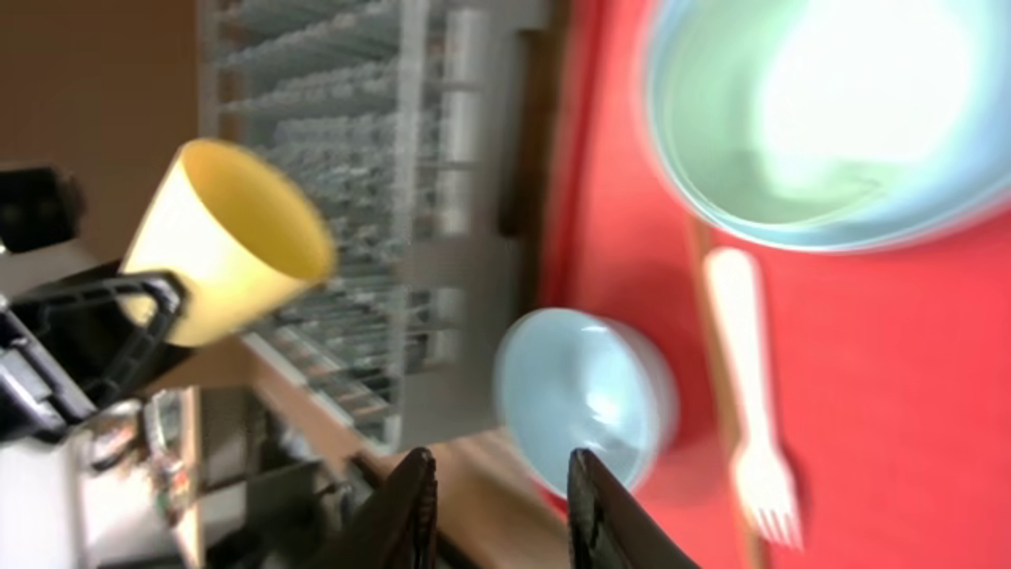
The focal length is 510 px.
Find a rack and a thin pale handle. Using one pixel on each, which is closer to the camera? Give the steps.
Rack: at (364, 87), depth ≈ 49.7 cm
Thin pale handle: at (732, 267), depth ≈ 27.1 cm
Depths: 27.1 < 49.7
Closer to the camera: thin pale handle
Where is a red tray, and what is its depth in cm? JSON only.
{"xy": [890, 321], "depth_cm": 22.7}
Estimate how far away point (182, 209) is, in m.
0.218
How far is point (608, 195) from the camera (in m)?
0.332
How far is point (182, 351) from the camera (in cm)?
30.0
